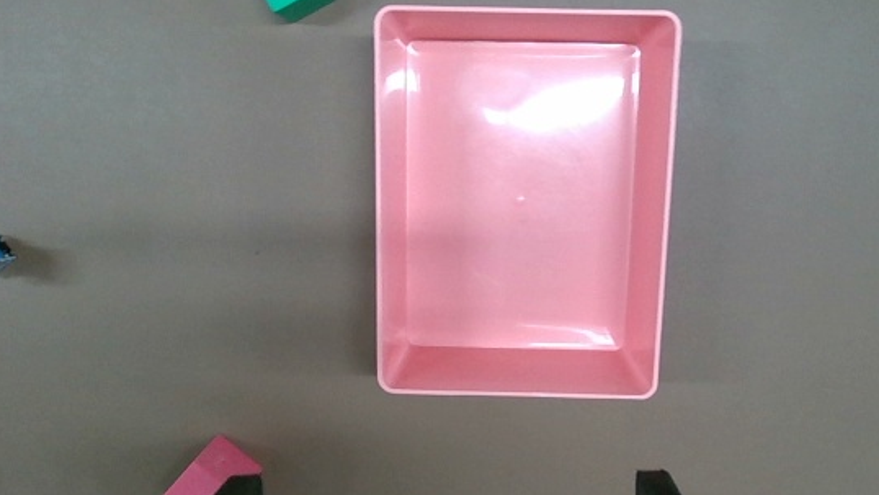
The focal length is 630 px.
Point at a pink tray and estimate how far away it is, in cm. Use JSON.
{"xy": [526, 118], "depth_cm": 59.9}
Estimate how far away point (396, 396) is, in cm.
65.2
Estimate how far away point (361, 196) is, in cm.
61.6
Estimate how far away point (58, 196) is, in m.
0.62
